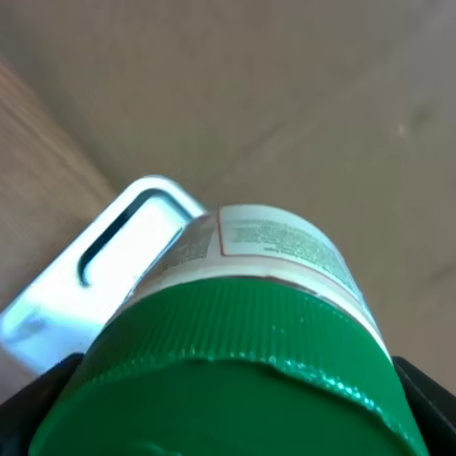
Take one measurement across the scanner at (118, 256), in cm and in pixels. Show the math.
Real size ≈ 14.3 cm
Edge pixels: (15, 358), (185, 191)
Size in pixels = √((185 − 15)² + (358 − 191)²) = 238 px
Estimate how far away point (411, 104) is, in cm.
24.1
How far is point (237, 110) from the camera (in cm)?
29.3
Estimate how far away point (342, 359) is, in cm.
6.4
